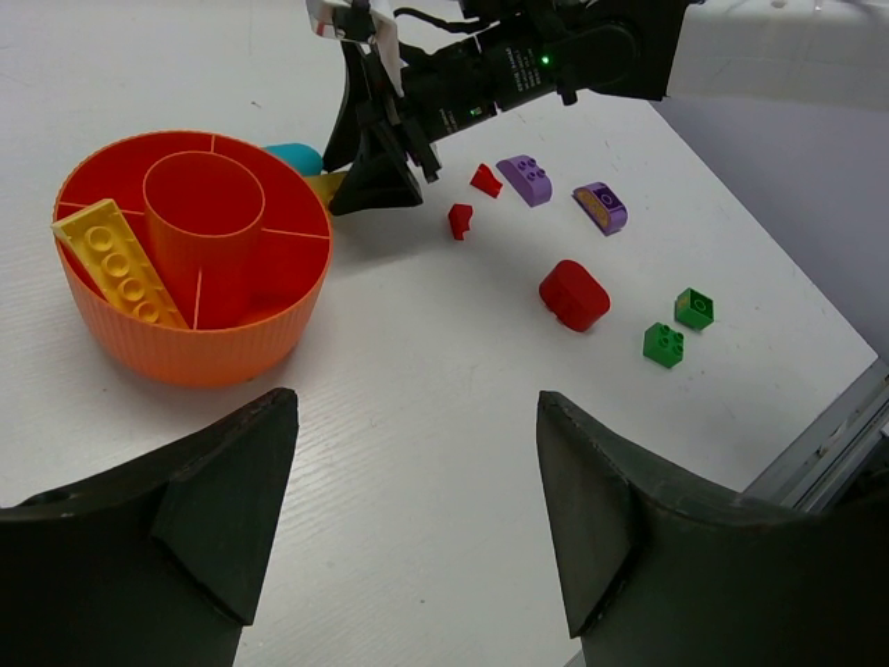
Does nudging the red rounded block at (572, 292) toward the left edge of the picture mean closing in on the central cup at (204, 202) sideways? yes
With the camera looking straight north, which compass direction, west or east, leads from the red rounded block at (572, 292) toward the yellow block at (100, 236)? west
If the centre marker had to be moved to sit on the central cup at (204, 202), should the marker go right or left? left
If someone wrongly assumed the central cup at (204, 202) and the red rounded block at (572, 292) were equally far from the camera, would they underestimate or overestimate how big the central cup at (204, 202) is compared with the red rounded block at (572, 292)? overestimate
